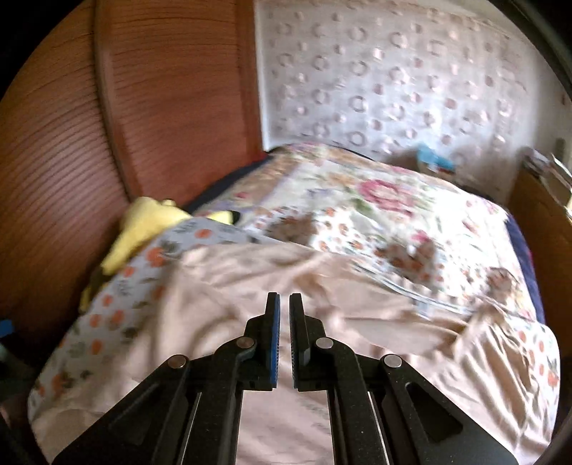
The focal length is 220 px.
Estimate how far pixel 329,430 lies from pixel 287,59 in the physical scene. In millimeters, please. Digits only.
2056

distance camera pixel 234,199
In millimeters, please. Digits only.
714

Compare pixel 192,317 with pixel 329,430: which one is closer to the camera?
pixel 329,430

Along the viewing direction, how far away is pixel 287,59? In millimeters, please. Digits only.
1354

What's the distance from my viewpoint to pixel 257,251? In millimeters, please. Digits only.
238

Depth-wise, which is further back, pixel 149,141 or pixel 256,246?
pixel 149,141

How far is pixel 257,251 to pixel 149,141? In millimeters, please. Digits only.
637

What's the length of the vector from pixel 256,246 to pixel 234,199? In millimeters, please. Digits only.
511

